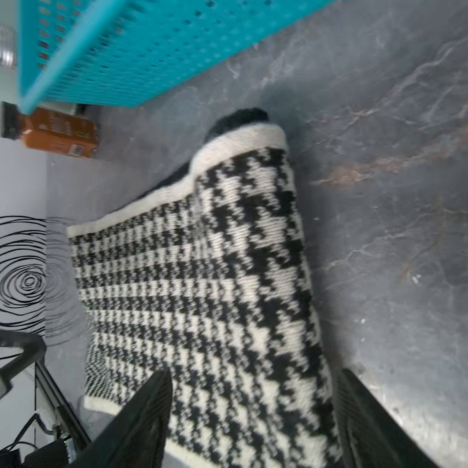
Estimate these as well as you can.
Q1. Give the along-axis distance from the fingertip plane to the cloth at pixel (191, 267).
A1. 12.2 centimetres

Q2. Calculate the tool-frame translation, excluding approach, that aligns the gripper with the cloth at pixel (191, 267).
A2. 5.3 centimetres to the left, 3.4 centimetres down

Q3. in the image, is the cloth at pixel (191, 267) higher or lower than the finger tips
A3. higher

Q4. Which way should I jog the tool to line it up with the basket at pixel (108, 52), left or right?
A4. left

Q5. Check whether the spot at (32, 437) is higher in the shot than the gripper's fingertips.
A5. no

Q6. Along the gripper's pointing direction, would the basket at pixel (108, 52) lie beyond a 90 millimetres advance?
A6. yes

